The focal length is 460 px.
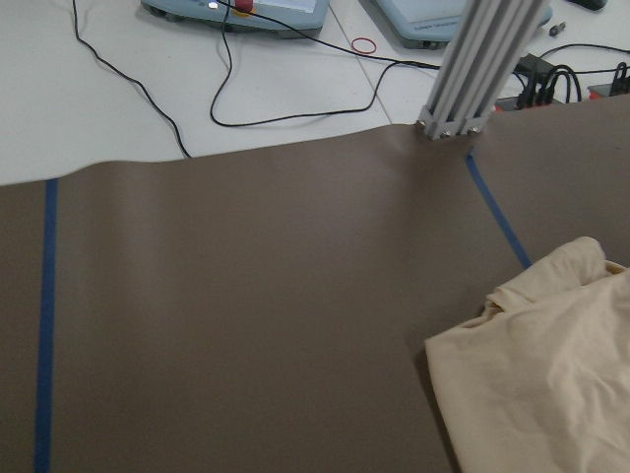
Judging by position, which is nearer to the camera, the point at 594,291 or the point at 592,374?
the point at 592,374

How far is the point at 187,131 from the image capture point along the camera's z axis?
609 millimetres

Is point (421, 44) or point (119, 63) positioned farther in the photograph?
point (421, 44)

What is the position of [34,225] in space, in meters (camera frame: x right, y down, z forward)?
(-0.239, -0.012, 0.389)

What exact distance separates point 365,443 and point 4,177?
0.51 m

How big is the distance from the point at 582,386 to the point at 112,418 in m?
0.34

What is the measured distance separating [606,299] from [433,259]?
0.15 m

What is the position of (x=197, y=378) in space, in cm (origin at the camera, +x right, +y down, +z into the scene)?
(-8.5, 10.1, 33.1)

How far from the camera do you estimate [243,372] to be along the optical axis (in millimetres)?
335

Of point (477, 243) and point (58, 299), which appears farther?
point (477, 243)

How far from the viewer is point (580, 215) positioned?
449mm

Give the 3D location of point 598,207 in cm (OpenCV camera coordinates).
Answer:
(28.4, -3.2, 45.7)

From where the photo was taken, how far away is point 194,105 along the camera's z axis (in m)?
0.64

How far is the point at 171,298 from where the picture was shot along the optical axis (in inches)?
14.30

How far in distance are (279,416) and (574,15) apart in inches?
36.52

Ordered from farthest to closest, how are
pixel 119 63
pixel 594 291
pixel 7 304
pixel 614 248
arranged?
pixel 119 63
pixel 614 248
pixel 594 291
pixel 7 304

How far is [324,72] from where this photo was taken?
70.5 cm

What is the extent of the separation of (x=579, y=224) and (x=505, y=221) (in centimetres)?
7.5

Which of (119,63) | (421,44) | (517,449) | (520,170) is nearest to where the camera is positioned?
(517,449)

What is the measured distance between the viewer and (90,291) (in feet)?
1.18

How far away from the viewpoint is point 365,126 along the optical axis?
648 millimetres

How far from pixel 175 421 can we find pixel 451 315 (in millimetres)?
225

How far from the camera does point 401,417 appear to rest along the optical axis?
32.8 cm
